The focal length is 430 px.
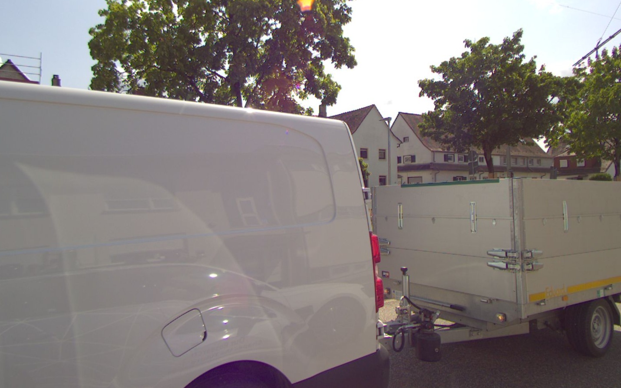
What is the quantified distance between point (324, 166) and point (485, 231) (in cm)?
243

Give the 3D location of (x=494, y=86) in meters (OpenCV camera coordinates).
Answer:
(9.77, -5.55, 23.64)

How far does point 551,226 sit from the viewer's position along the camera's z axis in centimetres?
363

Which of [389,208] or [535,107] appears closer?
[389,208]

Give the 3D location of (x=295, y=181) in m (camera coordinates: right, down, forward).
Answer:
(-0.08, -0.06, 2.15)

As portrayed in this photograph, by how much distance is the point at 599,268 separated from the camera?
4126 mm

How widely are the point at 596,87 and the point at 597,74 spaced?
3.42 m

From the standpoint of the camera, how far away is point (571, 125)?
3256 cm

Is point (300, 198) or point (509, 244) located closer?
point (300, 198)

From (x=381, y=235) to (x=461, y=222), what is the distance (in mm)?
2194

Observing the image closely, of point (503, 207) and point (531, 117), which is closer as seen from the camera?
point (503, 207)

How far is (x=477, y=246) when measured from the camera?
4.19 m

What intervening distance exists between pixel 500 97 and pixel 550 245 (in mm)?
22070

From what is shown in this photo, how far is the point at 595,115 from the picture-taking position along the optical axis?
31.6 metres

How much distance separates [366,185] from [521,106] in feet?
77.7

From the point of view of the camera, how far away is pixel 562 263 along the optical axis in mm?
3634

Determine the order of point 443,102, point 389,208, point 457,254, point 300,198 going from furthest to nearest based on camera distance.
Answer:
1. point 443,102
2. point 457,254
3. point 389,208
4. point 300,198

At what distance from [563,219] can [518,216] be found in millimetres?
322

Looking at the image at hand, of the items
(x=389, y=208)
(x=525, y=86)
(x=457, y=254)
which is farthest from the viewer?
(x=525, y=86)

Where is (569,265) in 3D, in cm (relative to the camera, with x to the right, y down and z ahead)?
(216, 58, 383)

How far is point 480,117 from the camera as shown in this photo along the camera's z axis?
26.1 m

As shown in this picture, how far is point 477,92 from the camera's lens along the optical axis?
25.1 meters

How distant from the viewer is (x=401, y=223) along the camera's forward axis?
2510 mm
